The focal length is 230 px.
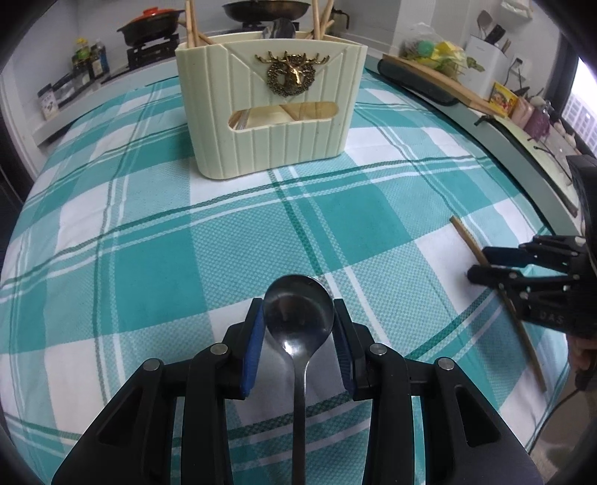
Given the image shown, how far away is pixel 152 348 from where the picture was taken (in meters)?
0.12

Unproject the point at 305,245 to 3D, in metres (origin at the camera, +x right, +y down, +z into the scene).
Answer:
(0.006, -0.001, 0.167)

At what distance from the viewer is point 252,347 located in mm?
84

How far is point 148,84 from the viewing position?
1.258ft

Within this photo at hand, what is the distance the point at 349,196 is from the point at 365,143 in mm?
107

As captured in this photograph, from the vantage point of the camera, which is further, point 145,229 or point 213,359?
point 145,229

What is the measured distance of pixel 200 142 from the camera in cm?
16.8

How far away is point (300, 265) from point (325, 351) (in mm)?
61

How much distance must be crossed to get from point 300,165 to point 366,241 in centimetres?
10.3

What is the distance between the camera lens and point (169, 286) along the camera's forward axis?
0.464 feet

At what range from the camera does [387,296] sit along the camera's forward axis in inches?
5.92

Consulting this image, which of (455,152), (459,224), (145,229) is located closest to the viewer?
(145,229)

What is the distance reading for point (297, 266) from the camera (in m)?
0.16

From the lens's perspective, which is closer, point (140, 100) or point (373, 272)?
point (373, 272)

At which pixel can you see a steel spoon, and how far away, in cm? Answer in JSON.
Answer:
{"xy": [298, 317], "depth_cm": 10.3}

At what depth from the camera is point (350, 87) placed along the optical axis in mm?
164

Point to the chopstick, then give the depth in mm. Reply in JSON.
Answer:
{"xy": [466, 235], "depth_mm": 189}

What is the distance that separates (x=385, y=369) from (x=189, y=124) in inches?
8.18

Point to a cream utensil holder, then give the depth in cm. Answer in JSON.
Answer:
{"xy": [270, 112], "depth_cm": 16.7}

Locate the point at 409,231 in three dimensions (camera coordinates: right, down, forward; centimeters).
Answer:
(9.8, -1.3, 18.4)
